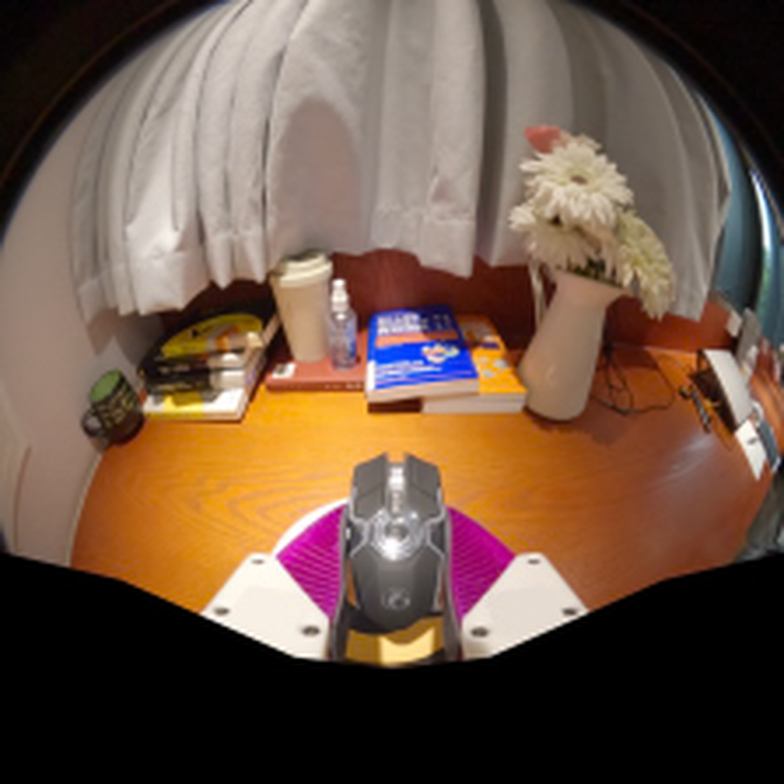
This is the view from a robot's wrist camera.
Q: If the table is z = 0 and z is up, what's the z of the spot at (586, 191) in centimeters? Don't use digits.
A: thirty-two centimetres
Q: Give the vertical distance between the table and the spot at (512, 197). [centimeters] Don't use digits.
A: twenty-nine centimetres
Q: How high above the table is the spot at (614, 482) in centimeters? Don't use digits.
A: zero centimetres
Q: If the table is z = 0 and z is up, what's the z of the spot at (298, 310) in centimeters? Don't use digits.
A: twelve centimetres
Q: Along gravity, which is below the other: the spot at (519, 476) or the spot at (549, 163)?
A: the spot at (519, 476)
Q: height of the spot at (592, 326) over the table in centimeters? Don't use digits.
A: fifteen centimetres
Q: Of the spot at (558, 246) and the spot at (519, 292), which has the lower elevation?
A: the spot at (519, 292)
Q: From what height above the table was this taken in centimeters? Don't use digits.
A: thirty-one centimetres
